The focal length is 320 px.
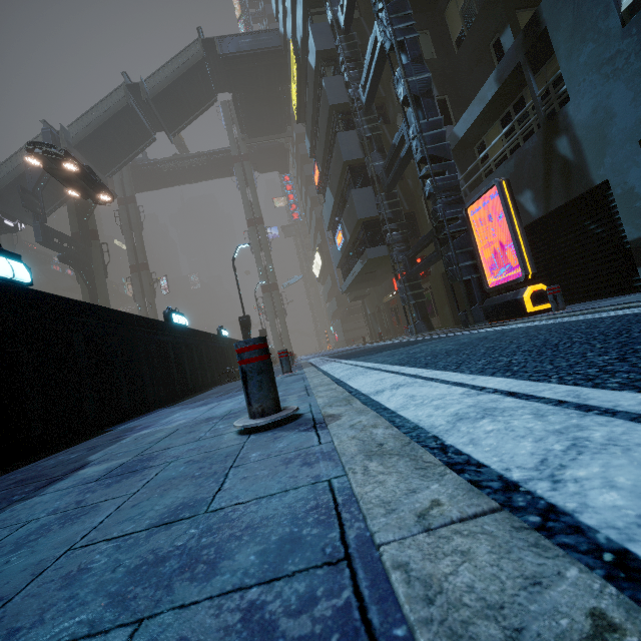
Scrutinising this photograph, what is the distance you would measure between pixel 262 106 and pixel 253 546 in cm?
3995

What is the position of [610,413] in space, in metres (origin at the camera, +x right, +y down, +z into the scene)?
(0.96, 0.31, 1.06)

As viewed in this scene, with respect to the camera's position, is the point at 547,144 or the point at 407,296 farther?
the point at 407,296

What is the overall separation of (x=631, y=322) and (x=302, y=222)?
7510 centimetres

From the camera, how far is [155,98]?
1040 inches

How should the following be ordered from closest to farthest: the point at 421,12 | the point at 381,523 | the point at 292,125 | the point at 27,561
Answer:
the point at 381,523 < the point at 27,561 < the point at 421,12 < the point at 292,125

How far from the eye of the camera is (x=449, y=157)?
391 inches

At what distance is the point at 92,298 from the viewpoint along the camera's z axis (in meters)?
28.7

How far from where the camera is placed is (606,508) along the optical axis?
66cm

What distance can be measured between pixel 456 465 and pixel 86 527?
129 centimetres

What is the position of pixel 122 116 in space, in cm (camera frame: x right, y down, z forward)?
(-1632, -1681, 2644)

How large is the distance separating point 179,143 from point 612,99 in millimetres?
56248

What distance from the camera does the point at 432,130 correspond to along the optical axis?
10.0 m

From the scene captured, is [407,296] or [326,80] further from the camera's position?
[326,80]

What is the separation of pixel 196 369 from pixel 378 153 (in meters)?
12.2

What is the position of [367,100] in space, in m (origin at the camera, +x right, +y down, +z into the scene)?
(2.05, -9.68, 14.11)

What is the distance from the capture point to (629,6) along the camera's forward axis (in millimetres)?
5965

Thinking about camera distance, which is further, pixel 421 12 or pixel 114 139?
pixel 114 139

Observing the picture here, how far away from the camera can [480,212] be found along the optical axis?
36.7 ft

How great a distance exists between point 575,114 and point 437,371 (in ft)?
26.9

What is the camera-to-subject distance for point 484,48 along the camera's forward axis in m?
11.3

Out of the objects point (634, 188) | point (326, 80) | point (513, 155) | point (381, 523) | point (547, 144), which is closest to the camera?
point (381, 523)

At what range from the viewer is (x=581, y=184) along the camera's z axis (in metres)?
7.45
